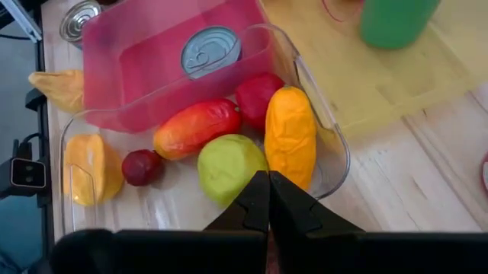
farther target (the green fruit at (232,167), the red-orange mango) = the red-orange mango
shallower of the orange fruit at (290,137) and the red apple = the orange fruit
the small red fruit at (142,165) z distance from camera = 30 cm
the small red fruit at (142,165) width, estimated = 5 cm
